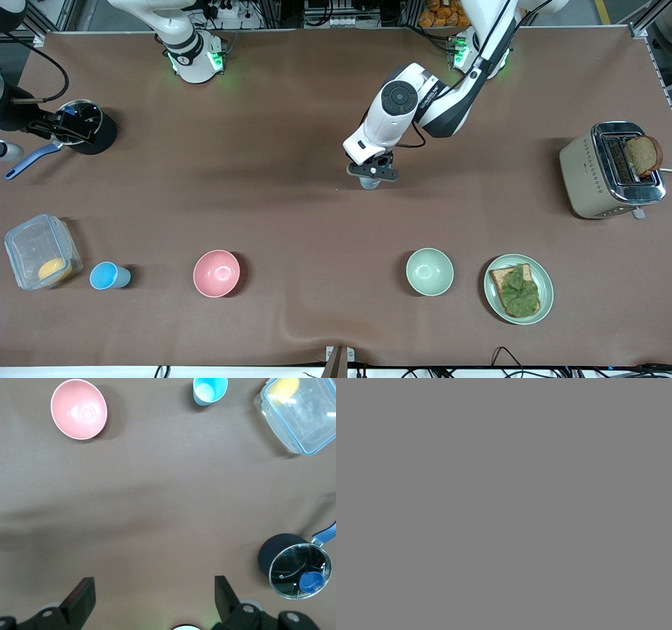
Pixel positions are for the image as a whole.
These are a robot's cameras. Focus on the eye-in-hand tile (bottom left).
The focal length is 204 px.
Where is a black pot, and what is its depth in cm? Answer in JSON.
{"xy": [296, 569], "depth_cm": 58.8}
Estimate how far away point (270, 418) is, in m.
0.496
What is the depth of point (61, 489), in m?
0.575
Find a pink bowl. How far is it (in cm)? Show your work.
Location: (79, 409)
Edges: (56, 425), (101, 393)
Span in the image = √((101 − 56)² + (425 − 393)²) = 55 px
Physical span ≈ 13.4 cm
Depth = focal length × physical span ÷ span in the image = 204 × 13.4 ÷ 55 = 49.7 cm
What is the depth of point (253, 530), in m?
0.604
